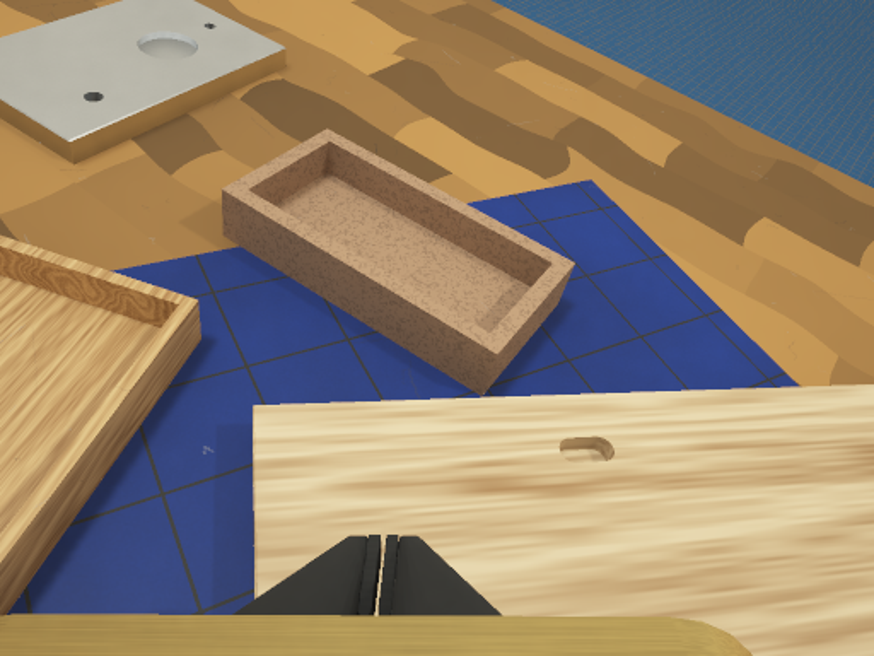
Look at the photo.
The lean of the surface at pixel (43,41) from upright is 90 deg.
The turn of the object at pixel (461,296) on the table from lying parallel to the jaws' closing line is 33 deg.
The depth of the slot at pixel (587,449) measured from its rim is 6 mm.
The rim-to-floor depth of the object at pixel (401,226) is 14 mm.
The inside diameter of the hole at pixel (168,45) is 25 mm.
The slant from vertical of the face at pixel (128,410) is 1 deg.
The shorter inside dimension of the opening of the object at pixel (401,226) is 44 mm.
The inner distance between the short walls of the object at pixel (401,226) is 96 mm.
